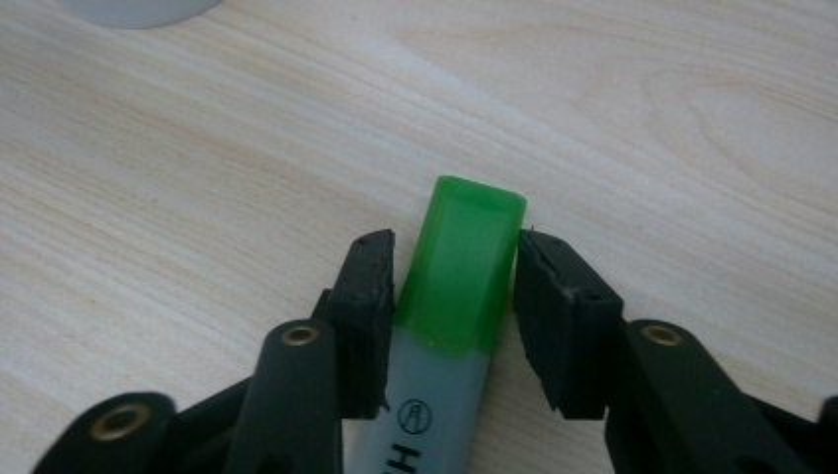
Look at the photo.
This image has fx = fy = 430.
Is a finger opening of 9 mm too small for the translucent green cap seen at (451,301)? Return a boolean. true
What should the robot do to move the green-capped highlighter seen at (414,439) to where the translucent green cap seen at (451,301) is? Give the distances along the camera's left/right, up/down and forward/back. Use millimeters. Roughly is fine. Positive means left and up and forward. [-8, 25, 7]
